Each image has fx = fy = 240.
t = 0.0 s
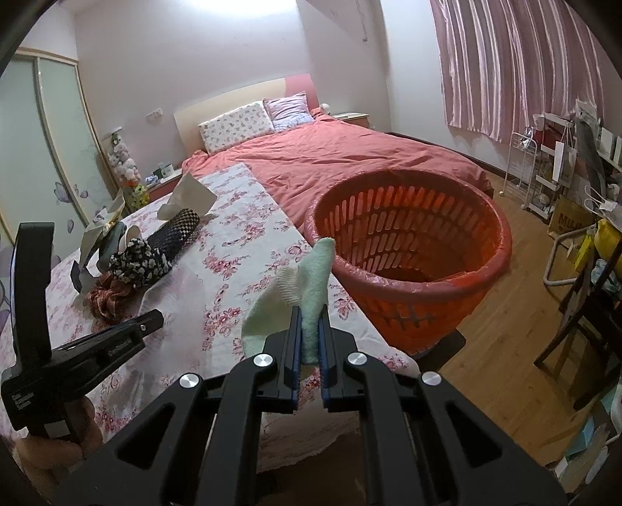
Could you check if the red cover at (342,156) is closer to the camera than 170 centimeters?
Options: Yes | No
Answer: Yes
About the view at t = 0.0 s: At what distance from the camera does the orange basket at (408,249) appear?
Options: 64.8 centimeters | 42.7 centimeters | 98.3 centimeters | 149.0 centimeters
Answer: 42.7 centimeters
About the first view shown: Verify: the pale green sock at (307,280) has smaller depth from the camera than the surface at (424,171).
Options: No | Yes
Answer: Yes
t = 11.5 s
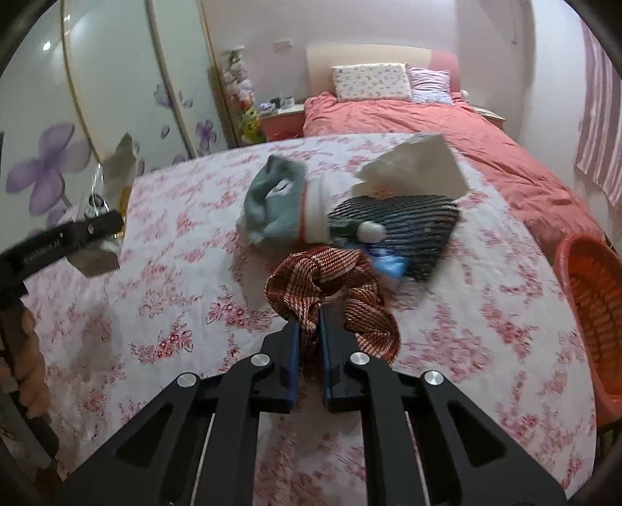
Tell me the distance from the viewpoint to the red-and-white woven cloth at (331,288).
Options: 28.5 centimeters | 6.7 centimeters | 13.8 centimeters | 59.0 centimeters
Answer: 13.8 centimeters
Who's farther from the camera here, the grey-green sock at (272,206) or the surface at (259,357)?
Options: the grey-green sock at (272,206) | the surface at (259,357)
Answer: the grey-green sock at (272,206)
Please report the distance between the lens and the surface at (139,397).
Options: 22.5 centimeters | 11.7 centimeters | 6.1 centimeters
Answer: 11.7 centimeters
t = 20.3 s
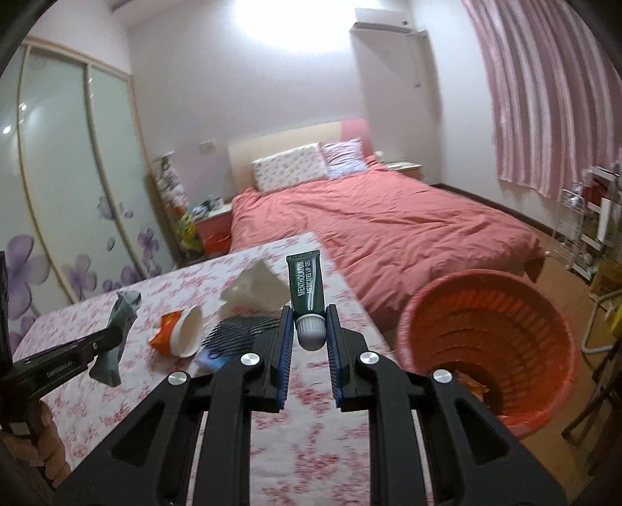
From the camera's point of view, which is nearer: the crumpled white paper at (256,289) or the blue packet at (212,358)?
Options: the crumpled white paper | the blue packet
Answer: the blue packet
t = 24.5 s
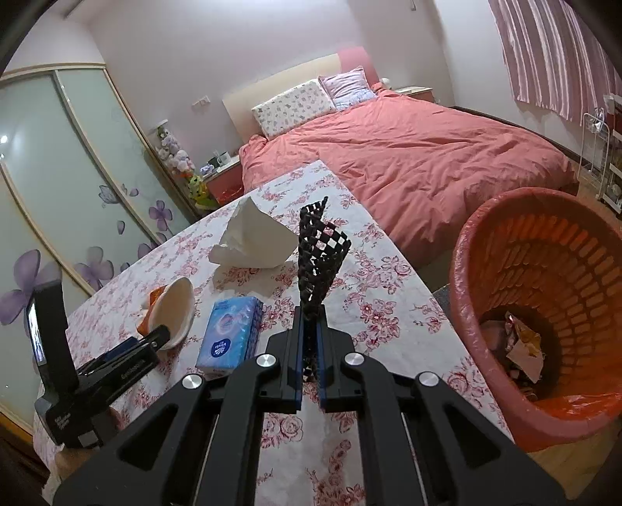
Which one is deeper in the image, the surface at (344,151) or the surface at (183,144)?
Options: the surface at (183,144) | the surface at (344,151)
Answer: the surface at (183,144)
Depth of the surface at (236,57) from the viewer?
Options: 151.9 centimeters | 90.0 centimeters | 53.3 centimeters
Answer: 151.9 centimeters
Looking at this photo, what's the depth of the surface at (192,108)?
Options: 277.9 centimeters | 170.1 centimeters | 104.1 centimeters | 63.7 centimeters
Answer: 170.1 centimeters
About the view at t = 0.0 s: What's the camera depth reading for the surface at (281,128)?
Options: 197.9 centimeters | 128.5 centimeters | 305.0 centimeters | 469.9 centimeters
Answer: 197.9 centimeters
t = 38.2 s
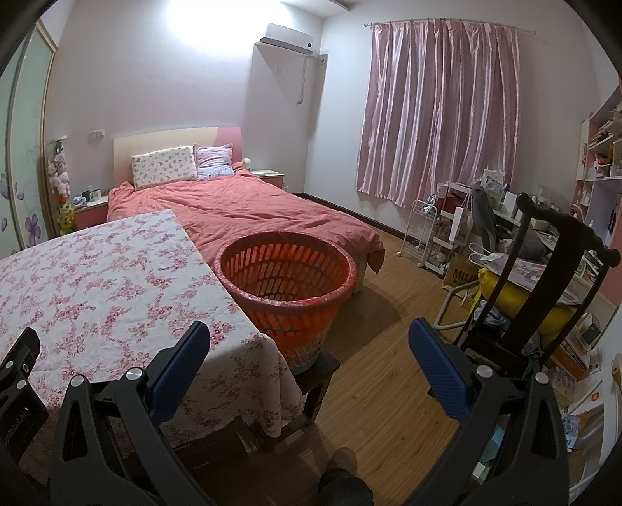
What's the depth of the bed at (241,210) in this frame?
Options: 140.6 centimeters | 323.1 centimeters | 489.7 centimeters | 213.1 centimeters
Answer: 140.6 centimeters
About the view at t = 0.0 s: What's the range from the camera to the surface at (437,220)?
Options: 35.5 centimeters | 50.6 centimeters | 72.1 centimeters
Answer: 35.5 centimeters
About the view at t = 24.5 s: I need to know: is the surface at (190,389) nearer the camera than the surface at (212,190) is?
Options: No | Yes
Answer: Yes
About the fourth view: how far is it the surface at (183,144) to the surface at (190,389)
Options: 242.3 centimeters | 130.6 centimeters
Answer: 242.3 centimeters
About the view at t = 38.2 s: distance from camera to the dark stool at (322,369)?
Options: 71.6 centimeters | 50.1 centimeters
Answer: 50.1 centimeters
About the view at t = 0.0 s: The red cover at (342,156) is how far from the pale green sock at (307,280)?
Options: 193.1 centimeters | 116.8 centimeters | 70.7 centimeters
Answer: 116.8 centimeters
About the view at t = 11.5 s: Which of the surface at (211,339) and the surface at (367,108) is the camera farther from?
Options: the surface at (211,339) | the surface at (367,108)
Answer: the surface at (367,108)
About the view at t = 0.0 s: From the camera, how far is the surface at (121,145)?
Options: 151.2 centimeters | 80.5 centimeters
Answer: 151.2 centimeters
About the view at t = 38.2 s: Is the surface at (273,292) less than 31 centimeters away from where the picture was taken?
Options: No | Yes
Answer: No
